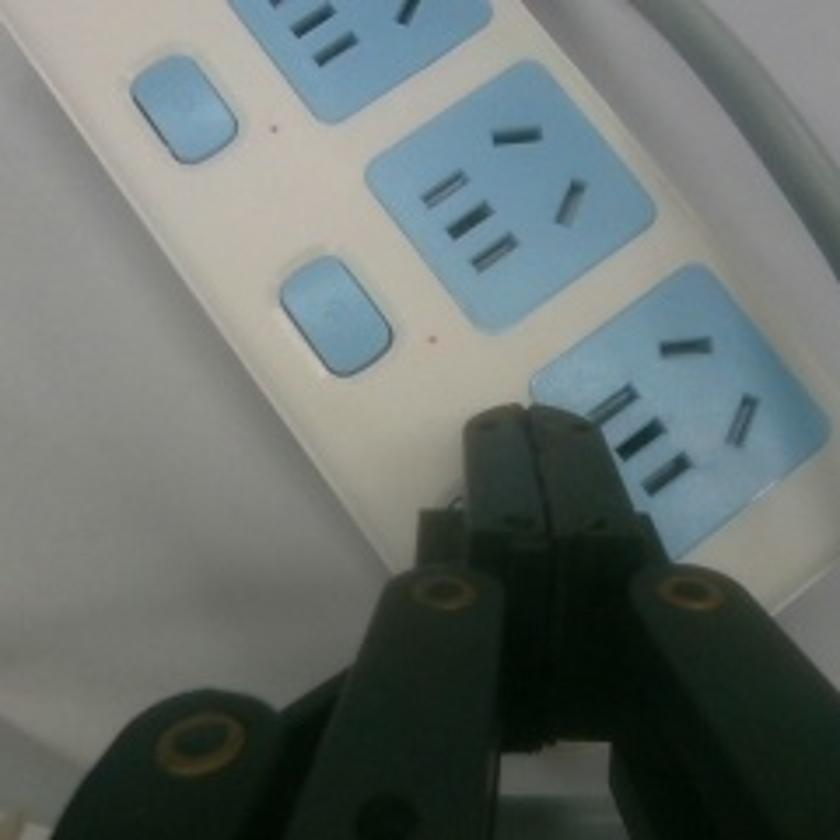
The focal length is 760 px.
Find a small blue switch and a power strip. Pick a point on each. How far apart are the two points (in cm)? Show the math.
Small blue switch: at (183, 106), depth ≈ 11.9 cm
Power strip: at (435, 243), depth ≈ 11.6 cm
Offset across the image ≈ 4.6 cm
Depth offset = 11.9 − 11.6 = 0.3 cm
Straight-line distance = √(offset across the image² + depth offset²) = √(4.6² + 0.3²) = 4.6 cm
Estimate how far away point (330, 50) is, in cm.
12.1
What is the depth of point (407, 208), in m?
0.12
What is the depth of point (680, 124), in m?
0.15
